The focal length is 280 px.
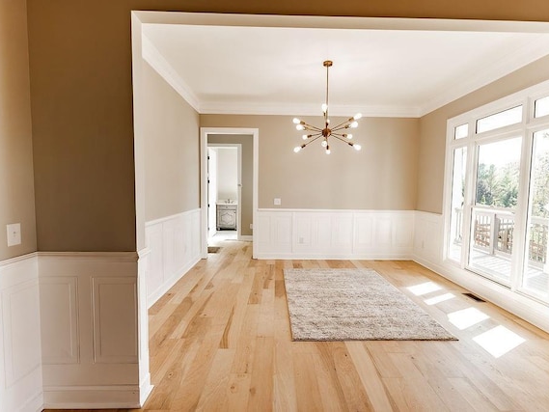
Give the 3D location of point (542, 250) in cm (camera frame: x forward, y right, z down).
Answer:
(286, 282, 47)

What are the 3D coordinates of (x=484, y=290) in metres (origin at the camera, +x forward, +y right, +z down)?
(3.49, 2.68, 1.08)

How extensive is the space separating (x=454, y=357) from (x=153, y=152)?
11.7 ft

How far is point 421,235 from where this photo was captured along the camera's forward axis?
16.6ft

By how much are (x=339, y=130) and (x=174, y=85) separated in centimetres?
289

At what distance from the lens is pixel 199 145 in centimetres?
518

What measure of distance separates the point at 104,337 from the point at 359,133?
486 centimetres

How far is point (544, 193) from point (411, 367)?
2.28 meters

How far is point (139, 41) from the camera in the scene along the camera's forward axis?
178cm

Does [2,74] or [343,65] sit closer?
[2,74]

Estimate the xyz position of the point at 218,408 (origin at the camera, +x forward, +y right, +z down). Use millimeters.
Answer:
(1746, -345, 1258)

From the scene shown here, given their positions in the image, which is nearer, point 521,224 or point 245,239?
point 521,224

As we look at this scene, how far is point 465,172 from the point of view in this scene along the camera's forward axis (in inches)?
157

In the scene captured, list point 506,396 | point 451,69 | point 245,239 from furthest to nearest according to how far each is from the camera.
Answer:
point 245,239, point 451,69, point 506,396

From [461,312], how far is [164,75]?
4493mm

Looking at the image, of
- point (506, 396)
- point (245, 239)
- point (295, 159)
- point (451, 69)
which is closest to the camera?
point (506, 396)

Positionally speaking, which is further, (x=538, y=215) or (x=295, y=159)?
(x=295, y=159)

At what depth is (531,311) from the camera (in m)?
2.83

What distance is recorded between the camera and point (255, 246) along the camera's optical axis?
5355 millimetres

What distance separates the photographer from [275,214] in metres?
5.33

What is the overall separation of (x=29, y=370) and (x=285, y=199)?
4.13 metres

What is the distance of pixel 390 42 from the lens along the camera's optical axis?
9.35 feet

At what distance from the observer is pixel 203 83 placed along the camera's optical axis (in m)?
4.14
